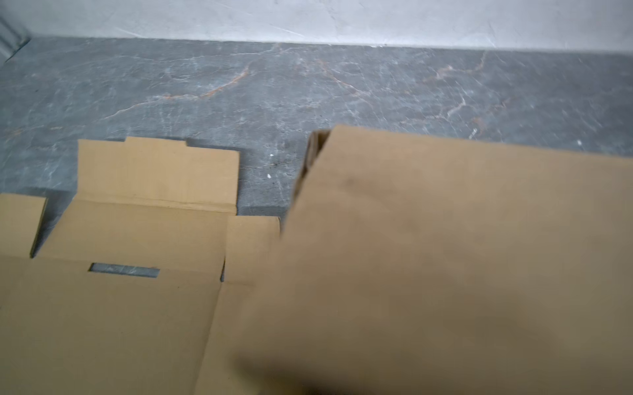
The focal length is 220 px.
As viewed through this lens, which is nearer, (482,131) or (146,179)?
(146,179)

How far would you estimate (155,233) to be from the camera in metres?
0.193

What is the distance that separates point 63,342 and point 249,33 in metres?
0.383

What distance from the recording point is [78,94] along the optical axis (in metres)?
0.278

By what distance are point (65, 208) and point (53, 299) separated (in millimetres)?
79

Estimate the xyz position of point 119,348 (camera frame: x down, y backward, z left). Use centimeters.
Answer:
(10.6, -15.5, 13.7)

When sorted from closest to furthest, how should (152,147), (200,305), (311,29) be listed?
(200,305) → (152,147) → (311,29)

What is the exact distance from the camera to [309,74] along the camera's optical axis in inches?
11.62

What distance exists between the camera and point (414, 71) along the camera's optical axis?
0.299 metres

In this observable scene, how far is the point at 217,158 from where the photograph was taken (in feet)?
0.663

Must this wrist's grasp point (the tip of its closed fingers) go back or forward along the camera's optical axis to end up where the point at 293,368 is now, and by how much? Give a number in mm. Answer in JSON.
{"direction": "back", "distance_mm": 31}

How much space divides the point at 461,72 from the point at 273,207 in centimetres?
29.9

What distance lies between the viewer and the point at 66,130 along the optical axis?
251 millimetres

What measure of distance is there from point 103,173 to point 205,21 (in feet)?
0.867

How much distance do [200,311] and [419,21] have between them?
432mm

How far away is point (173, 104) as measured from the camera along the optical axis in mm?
269

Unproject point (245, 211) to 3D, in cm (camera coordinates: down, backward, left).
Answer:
(2.1, -20.4, 6.5)

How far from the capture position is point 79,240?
0.625ft

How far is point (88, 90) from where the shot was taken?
11.10 inches

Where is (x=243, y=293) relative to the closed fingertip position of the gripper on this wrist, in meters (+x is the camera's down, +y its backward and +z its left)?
(0.026, -0.076, 0.055)

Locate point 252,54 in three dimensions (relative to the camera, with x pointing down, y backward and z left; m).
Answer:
(-0.176, -0.315, 0.091)

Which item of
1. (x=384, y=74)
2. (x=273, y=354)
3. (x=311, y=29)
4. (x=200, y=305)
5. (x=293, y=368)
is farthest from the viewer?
(x=311, y=29)

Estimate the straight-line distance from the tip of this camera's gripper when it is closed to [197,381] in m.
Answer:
0.115

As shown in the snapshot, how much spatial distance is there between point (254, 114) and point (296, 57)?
113 millimetres

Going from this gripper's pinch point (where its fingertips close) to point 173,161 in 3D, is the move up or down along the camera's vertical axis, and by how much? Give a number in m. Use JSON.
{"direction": "up", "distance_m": 0.073}

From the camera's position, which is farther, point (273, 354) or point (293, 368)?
point (273, 354)

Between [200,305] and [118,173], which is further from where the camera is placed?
[118,173]
